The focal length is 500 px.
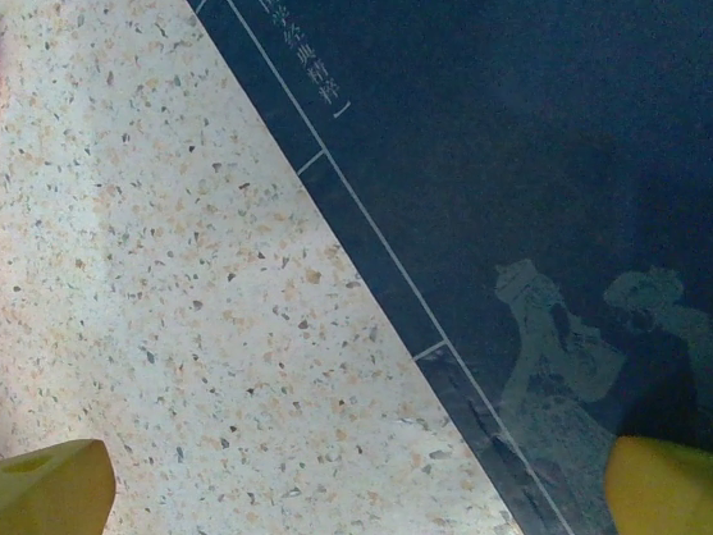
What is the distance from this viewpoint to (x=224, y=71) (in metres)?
0.130

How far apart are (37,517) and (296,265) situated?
0.243ft

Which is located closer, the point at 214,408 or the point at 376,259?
the point at 376,259

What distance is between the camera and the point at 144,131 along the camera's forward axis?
0.146 metres

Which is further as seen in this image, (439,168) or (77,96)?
(77,96)

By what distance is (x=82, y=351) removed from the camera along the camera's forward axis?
0.171m

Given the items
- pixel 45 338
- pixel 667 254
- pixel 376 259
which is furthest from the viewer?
pixel 45 338

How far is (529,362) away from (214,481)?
0.342 ft

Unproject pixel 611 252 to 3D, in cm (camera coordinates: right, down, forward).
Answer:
(4.5, -0.3, 8.9)

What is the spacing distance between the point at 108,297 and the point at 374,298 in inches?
3.76

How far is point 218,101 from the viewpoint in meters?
0.133

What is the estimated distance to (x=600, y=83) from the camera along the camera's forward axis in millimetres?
87

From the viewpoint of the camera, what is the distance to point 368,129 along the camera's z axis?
0.356ft

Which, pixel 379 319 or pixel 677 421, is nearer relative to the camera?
pixel 677 421

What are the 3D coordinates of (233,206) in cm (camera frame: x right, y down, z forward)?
(-3.3, -1.6, 13.4)

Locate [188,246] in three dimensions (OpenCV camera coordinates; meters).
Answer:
(-0.048, -0.006, 0.143)

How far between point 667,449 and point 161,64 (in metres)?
0.149

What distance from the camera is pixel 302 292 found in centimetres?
12.8

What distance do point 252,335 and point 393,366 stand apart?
0.136 feet

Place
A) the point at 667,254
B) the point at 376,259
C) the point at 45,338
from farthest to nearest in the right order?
the point at 45,338
the point at 376,259
the point at 667,254

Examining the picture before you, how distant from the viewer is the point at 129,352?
0.525 ft

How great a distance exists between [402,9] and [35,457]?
107 mm

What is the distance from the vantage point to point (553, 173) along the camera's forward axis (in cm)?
9.3
